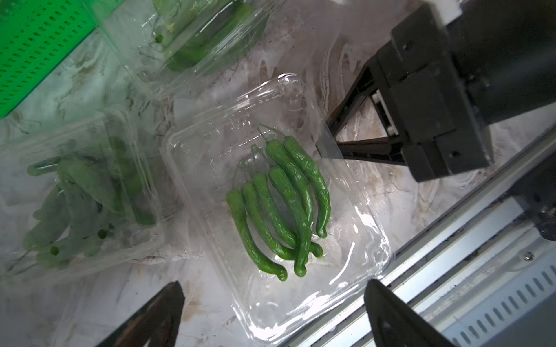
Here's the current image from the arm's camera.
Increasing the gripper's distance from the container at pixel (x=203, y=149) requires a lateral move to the right.
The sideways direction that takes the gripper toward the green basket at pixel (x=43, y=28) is left.
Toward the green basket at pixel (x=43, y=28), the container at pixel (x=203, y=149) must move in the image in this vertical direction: up.
